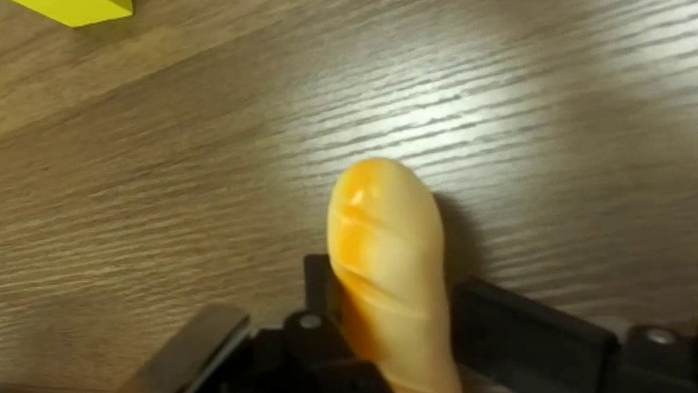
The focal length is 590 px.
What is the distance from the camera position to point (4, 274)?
0.864 feet

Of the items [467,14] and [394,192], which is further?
[467,14]

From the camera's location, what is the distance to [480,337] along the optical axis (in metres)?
0.15

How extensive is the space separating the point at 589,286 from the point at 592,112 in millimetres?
46

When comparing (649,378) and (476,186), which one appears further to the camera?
(476,186)

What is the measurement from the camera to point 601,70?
0.546ft

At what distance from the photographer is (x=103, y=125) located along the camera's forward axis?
0.809ft

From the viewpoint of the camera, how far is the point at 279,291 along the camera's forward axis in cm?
19.8

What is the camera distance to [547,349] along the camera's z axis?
0.14 meters

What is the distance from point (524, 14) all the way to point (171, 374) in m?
0.14

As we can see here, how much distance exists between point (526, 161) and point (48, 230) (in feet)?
0.67

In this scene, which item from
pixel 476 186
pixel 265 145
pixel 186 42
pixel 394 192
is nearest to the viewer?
pixel 394 192

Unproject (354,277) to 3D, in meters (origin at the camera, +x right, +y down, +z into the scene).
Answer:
(0.001, 0.020, 0.148)

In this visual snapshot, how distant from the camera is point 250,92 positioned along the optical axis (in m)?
0.22

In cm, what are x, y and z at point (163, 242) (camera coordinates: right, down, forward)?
(-7.2, 1.8, 22.3)

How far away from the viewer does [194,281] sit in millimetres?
215

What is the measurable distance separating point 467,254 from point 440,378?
41 mm

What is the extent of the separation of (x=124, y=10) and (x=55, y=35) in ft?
0.16

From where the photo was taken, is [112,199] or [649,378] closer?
[649,378]

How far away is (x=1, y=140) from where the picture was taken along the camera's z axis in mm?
276

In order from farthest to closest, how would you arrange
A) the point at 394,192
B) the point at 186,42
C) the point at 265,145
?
the point at 186,42, the point at 265,145, the point at 394,192

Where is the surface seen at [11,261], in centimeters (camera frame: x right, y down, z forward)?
(-15.7, 3.0, 26.2)

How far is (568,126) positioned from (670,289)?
0.160ft
